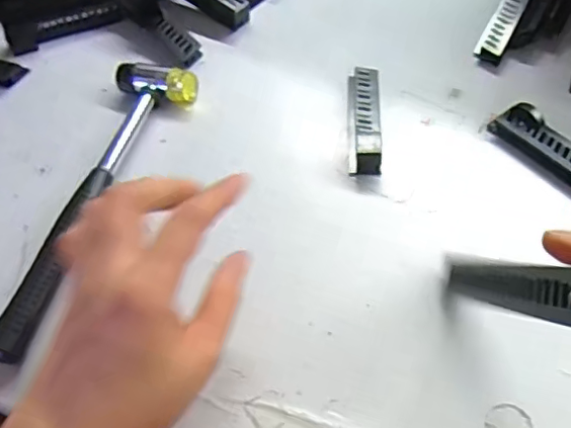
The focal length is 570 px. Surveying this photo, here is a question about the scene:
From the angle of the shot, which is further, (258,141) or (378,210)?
(258,141)

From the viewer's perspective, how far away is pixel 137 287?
0.258 m

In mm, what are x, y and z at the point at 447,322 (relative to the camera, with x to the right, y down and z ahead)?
(96, 64, 324)

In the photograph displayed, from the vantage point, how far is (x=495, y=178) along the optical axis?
380 mm

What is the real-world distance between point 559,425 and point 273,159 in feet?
0.832

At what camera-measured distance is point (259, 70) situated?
0.471 meters

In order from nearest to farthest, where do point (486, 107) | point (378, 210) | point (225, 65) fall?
point (378, 210), point (486, 107), point (225, 65)

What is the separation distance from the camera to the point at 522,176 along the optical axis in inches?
14.81

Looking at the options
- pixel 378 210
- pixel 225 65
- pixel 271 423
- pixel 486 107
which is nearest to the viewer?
pixel 271 423

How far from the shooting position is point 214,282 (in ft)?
0.966

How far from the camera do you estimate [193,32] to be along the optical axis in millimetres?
481

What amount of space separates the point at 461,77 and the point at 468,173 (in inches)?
3.91

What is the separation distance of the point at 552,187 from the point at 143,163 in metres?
0.283

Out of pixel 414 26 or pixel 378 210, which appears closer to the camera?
pixel 378 210

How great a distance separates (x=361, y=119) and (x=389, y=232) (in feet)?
0.301

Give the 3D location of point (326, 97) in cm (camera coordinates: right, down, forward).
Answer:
(3.3, -9.1, 44.7)

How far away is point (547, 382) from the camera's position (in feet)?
0.969

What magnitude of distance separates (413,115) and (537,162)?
97mm

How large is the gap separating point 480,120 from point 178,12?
0.873 ft

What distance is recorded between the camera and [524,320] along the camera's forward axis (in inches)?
12.48

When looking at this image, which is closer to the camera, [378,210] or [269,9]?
[378,210]

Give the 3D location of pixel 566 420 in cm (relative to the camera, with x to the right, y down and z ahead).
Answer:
(14.8, 10.9, 28.2)

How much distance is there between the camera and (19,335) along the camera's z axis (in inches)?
13.28
